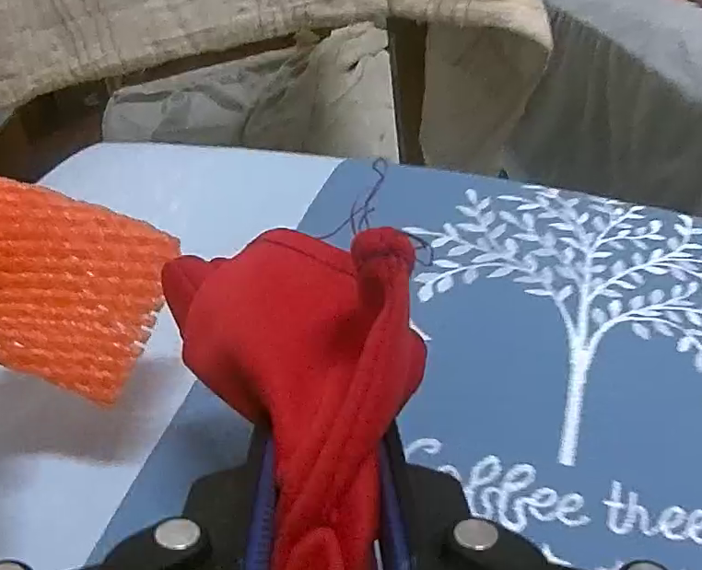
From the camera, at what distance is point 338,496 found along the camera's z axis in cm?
9.7

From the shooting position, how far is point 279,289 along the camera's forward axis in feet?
0.414

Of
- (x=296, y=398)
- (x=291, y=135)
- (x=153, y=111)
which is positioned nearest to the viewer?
(x=296, y=398)

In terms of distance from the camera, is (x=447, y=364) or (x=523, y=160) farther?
(x=523, y=160)

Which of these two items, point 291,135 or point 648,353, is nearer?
point 648,353

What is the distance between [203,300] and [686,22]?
98.2cm

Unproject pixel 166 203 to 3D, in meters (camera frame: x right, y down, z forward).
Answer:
(-0.129, -0.058, 0.380)

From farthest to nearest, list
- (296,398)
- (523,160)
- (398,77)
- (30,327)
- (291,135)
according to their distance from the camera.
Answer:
(291,135) → (523,160) → (398,77) → (30,327) → (296,398)

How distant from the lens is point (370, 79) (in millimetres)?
1757

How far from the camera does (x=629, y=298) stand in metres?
0.272

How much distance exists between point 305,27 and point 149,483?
520mm

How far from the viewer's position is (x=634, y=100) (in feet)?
2.531

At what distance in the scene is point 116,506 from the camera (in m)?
0.211

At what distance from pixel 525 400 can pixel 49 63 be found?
1.997 ft

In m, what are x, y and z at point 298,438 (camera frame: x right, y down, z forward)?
(-0.010, 0.029, 0.102)

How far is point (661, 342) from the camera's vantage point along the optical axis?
0.814 ft

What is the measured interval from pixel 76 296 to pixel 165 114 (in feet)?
5.689

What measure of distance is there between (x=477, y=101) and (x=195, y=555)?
0.634 metres

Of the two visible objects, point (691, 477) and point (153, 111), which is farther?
point (153, 111)

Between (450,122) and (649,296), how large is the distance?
0.444 meters

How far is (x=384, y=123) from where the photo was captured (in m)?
1.522

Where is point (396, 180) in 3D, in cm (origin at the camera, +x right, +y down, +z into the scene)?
(3.0, -6.9, 36.8)

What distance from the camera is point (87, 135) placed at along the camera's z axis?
1.752 m
